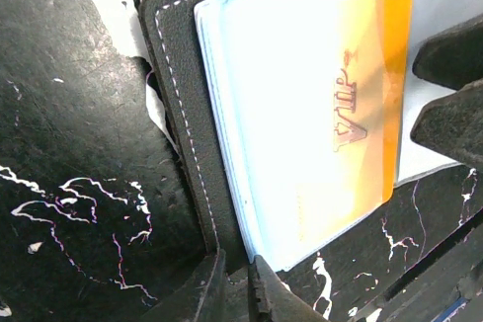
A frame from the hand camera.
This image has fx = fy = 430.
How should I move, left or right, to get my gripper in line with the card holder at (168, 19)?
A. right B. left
B

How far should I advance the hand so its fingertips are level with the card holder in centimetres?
1.6 centimeters

